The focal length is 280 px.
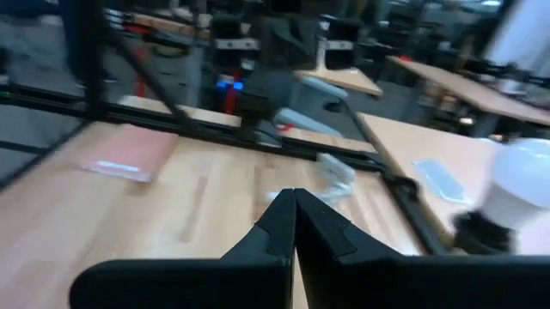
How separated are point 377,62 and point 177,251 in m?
4.363

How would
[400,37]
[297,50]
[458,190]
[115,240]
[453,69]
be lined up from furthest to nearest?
1. [400,37]
2. [453,69]
3. [458,190]
4. [115,240]
5. [297,50]

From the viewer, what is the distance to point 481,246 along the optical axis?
9.51 inches

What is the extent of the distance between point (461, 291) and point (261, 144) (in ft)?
2.184

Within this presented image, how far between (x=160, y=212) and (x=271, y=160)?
0.970ft

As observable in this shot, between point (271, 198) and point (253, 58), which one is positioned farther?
point (271, 198)

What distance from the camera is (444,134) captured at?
1173mm

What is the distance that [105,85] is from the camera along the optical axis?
621 mm

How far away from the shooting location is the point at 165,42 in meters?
1.986

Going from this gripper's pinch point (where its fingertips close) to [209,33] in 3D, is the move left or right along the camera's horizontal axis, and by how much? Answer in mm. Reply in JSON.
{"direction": "left", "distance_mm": 83}

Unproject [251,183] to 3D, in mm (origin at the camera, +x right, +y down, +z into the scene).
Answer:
(-45, 64, 581)

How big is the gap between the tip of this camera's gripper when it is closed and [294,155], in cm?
60.2

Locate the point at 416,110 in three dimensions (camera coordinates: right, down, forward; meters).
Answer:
(1.760, -0.518, 3.437)

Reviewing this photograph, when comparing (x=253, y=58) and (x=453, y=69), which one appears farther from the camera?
(x=453, y=69)

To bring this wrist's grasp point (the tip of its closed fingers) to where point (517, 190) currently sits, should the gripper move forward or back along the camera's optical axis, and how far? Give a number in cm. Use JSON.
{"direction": "forward", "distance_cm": 10.1}

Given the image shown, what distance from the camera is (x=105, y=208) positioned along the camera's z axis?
43.6 cm

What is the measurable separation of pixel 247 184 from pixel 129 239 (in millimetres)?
239

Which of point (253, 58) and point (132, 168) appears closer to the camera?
point (253, 58)

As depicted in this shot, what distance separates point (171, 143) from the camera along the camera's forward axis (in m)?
0.625

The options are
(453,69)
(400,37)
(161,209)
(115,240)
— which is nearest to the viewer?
(115,240)

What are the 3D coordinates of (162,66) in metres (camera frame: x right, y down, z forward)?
(-0.854, -0.664, 2.162)

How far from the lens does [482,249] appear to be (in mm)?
242

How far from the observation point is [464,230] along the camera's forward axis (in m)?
0.252

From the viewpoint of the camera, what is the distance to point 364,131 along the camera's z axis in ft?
3.437

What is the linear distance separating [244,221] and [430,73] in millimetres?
3125

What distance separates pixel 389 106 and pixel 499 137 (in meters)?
1.515

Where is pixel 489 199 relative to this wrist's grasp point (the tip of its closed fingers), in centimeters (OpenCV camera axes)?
(17.3, 2.2, 12.6)
